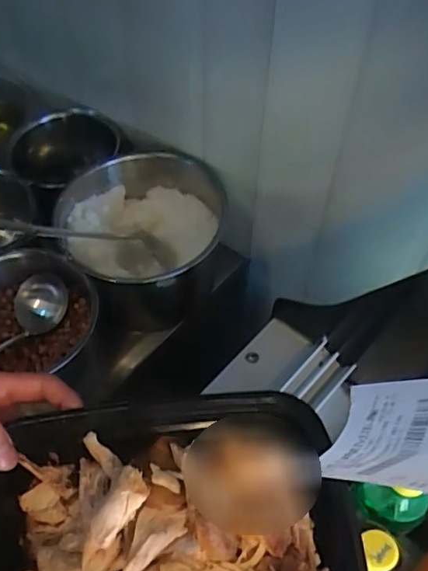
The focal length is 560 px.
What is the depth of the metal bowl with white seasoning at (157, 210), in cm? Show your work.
Edges: (54, 213), (224, 213)
Actual size ≈ 18.5 cm
Size in the image = 224 - 54 = 170 px
Distance from the camera = focal length × actual size / size in the image = 560 × 18.5 / 170 = 60.9 cm
